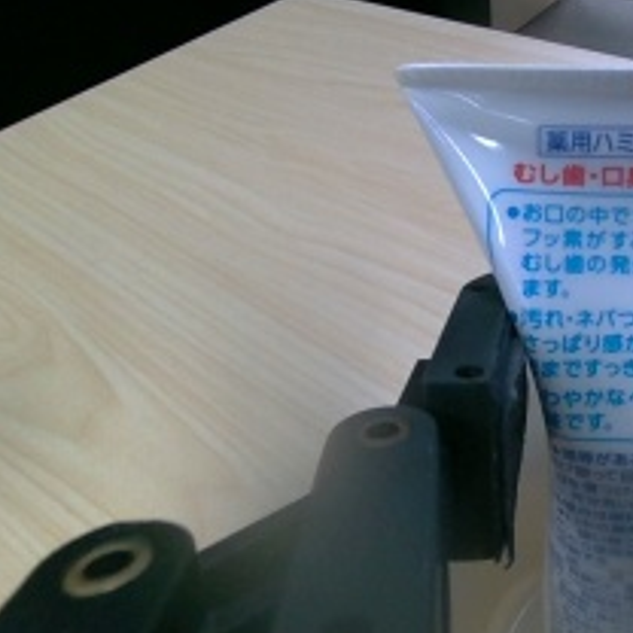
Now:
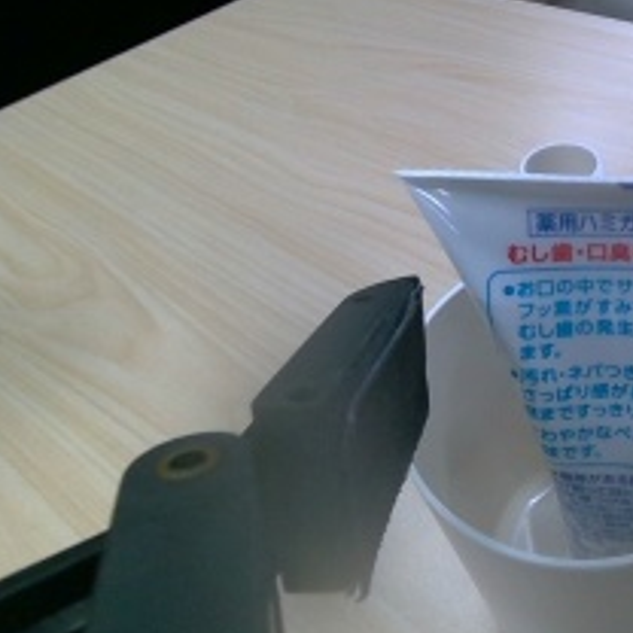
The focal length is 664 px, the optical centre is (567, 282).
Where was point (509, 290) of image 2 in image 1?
moved
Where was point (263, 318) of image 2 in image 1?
[232, 388]
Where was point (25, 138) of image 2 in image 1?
out of view
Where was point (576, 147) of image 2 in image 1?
hidden
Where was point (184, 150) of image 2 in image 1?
[152, 196]
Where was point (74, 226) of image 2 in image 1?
[31, 282]
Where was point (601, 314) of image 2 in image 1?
moved
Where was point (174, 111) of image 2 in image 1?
[143, 152]
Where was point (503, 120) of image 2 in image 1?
hidden
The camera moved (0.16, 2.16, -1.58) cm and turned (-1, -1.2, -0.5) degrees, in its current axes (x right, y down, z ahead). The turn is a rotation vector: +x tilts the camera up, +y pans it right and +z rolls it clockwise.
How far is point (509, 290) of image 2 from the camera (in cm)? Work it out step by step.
In image 1: it moved, so can't triangulate
Estimated depth: about 9.6 cm
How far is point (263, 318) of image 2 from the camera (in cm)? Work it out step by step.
In image 1: (232, 388)
Lens distortion: small
Corrected for the turn = (232, 388) rotated by (1, 1.2, 0.5) degrees = (249, 372)
Parallax in y = 372 - 318 = 54 px
Pixels from centre = 372 - 282 = 90 px
Depth = (focal length * move down - pixels from centre * move ahead) / parallax = (664 * 2.16 - 90 * (-1.58)) / 54 = (1434.24 - (-142.2)) / 54 = 1576.44 / 54 = 29.2 cm
